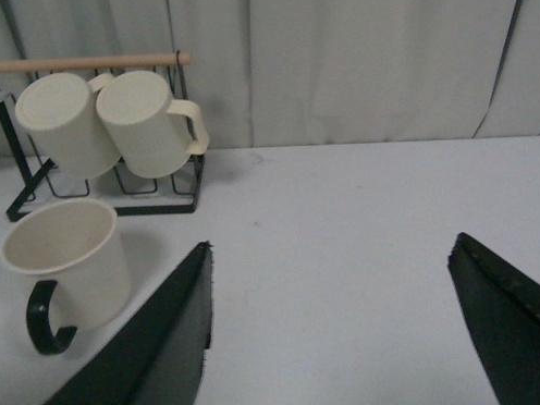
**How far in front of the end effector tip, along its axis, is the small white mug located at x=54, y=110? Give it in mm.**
It's 307 mm.

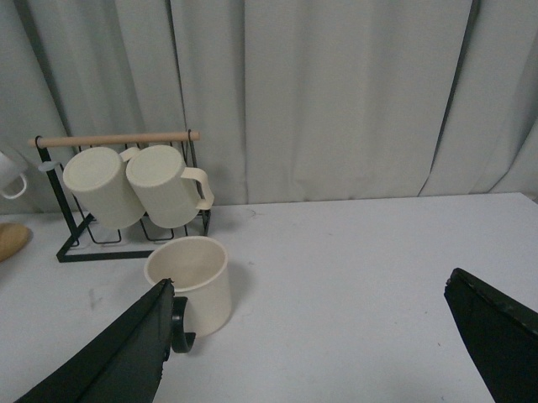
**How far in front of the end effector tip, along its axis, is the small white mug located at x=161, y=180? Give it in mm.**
It's 299 mm.

